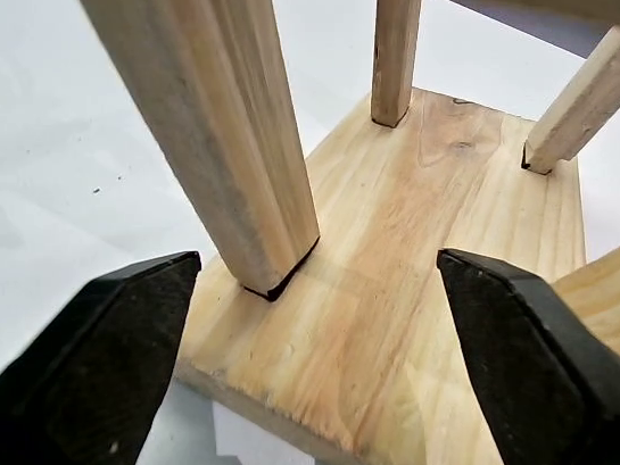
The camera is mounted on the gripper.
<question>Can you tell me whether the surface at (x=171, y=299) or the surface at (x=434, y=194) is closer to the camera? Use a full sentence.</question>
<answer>Between the surface at (x=434, y=194) and the surface at (x=171, y=299), the nearer to the camera turns out to be the surface at (x=171, y=299).</answer>
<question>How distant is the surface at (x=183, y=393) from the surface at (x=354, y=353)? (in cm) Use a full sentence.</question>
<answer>distance from the surface at (x=354, y=353) to the surface at (x=183, y=393) is roughly 6.7 centimetres</answer>
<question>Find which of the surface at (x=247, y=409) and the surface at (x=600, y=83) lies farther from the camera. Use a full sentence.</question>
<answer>Between the surface at (x=600, y=83) and the surface at (x=247, y=409), the one that lies farther from the camera is the surface at (x=600, y=83).</answer>
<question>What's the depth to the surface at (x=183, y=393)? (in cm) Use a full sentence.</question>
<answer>The camera is separated from the surface at (x=183, y=393) by 13.0 centimetres.</answer>
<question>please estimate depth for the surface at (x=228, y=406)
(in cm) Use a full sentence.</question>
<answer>The surface at (x=228, y=406) lies at roughly 12.5 centimetres from the camera.</answer>
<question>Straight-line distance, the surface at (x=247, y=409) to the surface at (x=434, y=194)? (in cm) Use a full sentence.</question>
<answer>The estimated distance from the surface at (x=434, y=194) to the surface at (x=247, y=409) is 13.6 centimetres.</answer>
